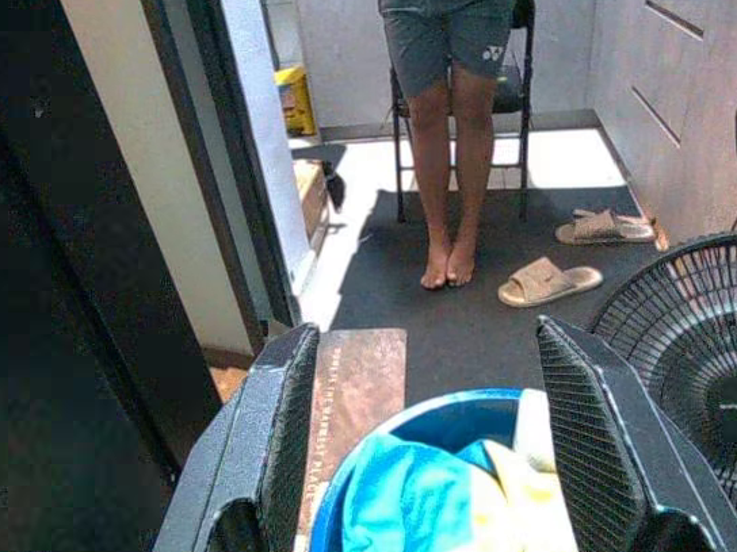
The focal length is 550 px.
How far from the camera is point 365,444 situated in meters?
0.485

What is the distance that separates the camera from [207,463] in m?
0.076

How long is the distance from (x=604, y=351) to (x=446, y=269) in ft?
4.631

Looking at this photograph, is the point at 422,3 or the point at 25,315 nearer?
the point at 25,315

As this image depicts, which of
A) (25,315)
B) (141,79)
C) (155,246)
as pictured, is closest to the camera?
(25,315)

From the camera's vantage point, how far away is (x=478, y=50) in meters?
1.350

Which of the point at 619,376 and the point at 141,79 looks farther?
the point at 141,79

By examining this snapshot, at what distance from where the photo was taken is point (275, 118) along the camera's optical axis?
4.235 feet

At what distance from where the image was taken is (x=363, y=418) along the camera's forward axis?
1.142 m

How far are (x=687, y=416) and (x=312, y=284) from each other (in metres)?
1.111

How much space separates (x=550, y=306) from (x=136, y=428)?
1.135 meters

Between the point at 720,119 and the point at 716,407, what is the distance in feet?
2.868

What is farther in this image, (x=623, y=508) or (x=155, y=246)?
(x=155, y=246)

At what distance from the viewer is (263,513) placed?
71mm

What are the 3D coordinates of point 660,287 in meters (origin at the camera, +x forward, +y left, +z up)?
(0.549, -0.286, -0.011)

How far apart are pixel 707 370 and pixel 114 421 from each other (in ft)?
1.736

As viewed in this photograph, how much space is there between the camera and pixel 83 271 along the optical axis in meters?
0.371

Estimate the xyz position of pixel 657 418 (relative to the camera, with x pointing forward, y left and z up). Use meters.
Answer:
(0.079, -0.041, -0.020)

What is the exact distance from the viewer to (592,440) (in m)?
0.085

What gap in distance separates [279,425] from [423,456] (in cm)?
45.9

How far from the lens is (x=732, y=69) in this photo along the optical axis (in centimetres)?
111.7

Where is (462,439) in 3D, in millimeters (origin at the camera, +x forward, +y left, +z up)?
(540, -91, -157)

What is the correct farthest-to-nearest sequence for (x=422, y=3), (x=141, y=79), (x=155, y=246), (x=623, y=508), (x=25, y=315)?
(x=422, y=3), (x=141, y=79), (x=155, y=246), (x=25, y=315), (x=623, y=508)
